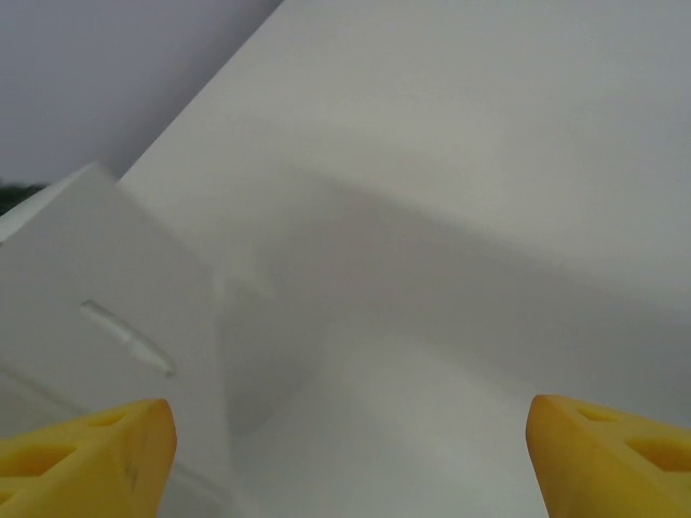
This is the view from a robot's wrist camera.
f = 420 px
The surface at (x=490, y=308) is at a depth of 287 millimeters.
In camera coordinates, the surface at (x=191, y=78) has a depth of 697 millimeters.
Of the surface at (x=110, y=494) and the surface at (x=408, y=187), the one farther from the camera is the surface at (x=408, y=187).
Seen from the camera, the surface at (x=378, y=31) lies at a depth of 531 millimeters.
